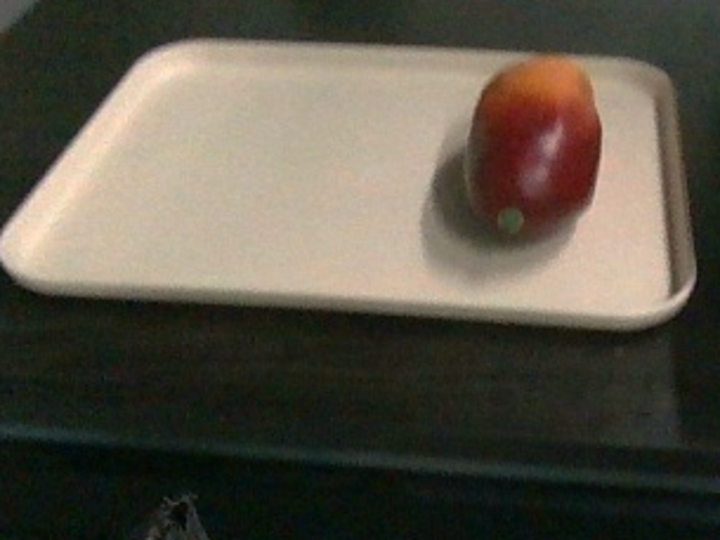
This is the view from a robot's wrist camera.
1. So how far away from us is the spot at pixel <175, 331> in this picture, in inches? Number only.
16.0
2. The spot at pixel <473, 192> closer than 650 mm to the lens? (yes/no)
yes
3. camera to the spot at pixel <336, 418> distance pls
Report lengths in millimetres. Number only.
360
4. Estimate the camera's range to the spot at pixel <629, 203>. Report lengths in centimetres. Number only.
43.9
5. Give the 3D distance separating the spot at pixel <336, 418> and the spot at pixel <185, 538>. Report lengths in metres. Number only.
0.263
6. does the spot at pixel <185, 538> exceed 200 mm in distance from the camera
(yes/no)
no
